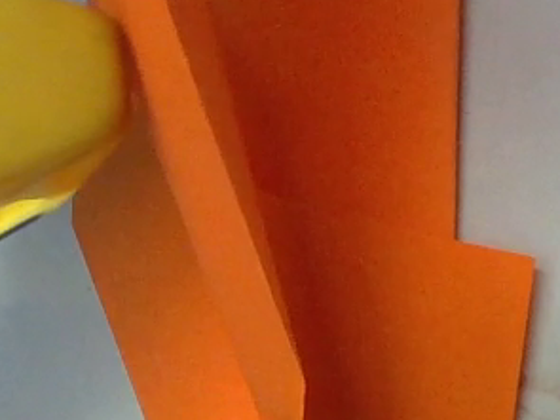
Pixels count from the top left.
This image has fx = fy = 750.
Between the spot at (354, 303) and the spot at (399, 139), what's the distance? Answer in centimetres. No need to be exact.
2 cm
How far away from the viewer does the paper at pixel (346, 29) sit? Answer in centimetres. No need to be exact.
10 cm
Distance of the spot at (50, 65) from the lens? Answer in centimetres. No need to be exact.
8 cm
